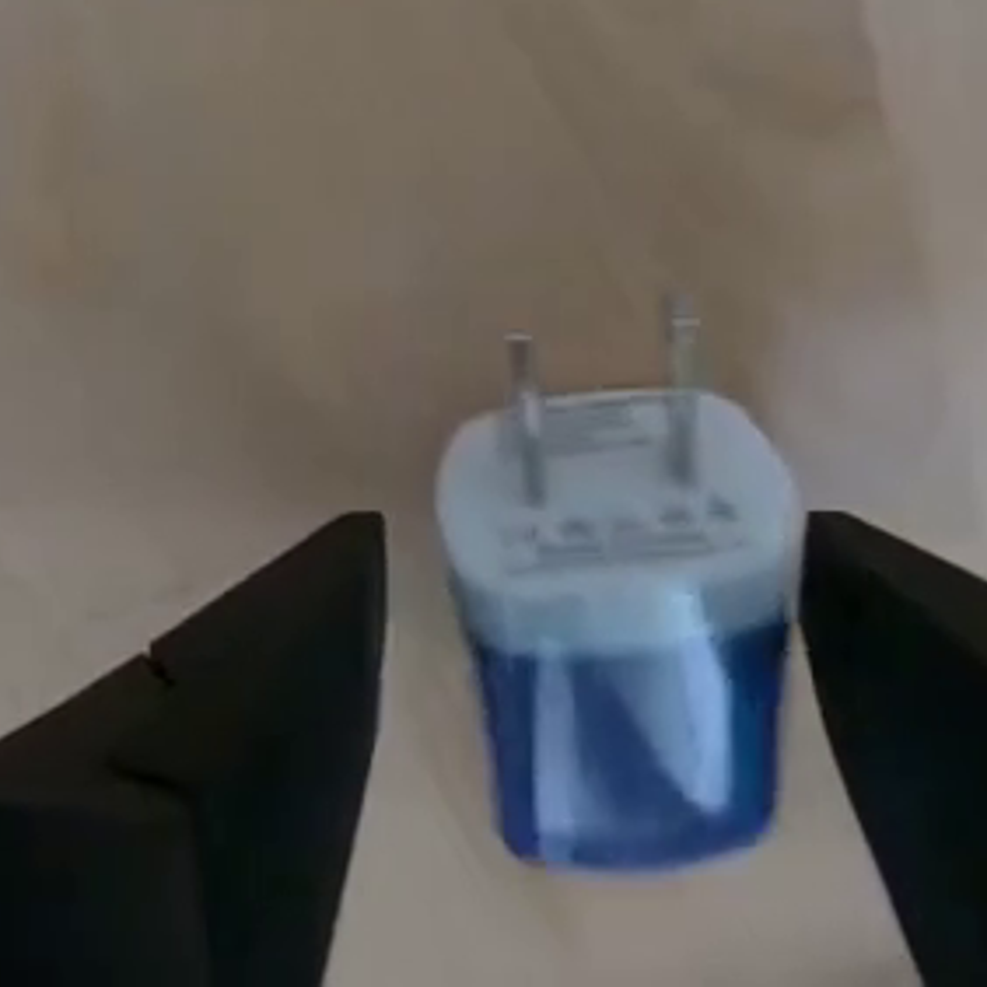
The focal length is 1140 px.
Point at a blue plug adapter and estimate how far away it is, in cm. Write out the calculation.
Location: (621, 645)
Opposite edges: (462, 626), (799, 560)
Span in pixels = √((799 - 462)² + (626 - 560)²) = 343 px
Physical span ≈ 2.6 cm
Depth = focal length × physical span / span in pixels = 1140 × 2.6 / 343 = 8.6 cm
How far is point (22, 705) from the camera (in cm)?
12.2
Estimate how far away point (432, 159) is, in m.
0.099
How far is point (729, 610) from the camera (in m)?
0.084
